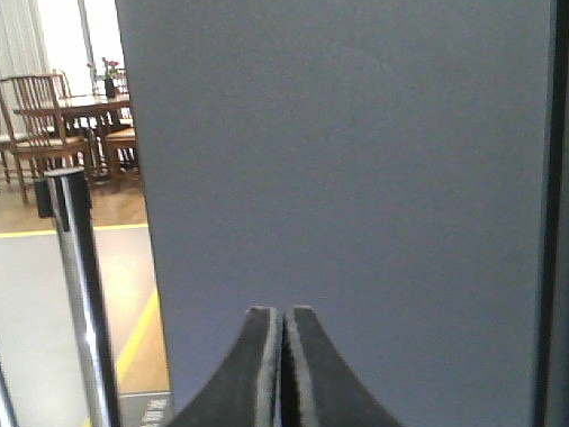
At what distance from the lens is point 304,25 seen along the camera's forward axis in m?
0.461

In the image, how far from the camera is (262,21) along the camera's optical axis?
0.461 meters

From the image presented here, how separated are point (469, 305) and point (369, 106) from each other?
21.3 cm

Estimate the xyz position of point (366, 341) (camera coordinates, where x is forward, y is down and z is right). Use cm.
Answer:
(53.7, 12.3, 7.8)

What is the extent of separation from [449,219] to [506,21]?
172 millimetres

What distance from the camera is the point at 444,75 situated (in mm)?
468

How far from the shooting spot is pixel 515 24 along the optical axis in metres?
0.446

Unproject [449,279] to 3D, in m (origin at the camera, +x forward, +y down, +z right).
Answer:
(0.524, 0.062, 0.154)

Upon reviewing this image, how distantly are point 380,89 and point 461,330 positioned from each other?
0.244 meters

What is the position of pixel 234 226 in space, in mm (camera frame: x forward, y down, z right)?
(501, 12, -45)

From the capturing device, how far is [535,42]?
0.448 meters

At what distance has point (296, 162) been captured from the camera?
0.491 m

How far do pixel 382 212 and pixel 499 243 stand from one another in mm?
110

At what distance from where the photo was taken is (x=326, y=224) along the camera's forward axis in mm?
506

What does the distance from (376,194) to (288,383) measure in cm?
41.7

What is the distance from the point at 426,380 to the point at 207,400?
1.683 ft

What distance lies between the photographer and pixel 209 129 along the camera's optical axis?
482mm

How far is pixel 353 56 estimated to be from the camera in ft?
1.534
